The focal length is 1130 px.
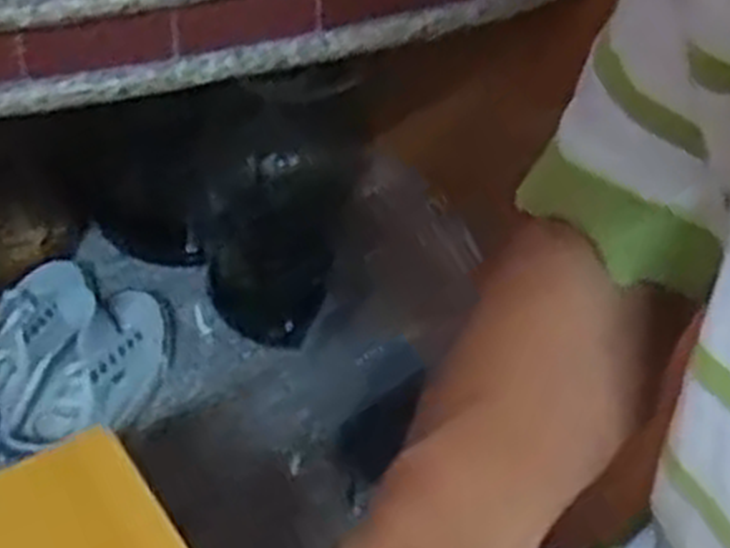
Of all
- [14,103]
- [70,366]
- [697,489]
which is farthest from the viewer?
[70,366]

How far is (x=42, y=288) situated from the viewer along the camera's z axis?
1035 mm

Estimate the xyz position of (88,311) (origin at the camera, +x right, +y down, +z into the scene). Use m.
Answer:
(-0.243, 0.033, 0.983)

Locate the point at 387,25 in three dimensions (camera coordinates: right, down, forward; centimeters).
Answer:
(1.2, -13.0, 58.7)

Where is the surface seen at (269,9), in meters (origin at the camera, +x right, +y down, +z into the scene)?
(-0.048, -0.135, 0.563)

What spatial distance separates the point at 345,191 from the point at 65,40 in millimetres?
431

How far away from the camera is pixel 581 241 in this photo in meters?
0.385

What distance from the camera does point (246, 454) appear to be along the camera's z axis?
1.006 metres

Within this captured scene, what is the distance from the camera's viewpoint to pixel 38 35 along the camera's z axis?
1.727 ft

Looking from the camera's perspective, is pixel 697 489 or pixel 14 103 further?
pixel 14 103

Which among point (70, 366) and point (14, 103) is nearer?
point (14, 103)

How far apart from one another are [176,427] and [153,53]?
1.647ft

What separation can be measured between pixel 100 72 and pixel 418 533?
35.8cm

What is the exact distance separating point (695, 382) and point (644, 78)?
0.333 ft

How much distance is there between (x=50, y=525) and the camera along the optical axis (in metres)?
0.408

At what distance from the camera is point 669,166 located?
0.350 m

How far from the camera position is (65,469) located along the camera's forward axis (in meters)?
0.428

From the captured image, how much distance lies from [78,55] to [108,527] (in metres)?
0.245

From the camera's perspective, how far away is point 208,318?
3.483 feet

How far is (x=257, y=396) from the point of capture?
3.378ft

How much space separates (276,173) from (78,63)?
0.403 meters

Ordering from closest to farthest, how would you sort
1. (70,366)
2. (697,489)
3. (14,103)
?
(697,489) < (14,103) < (70,366)
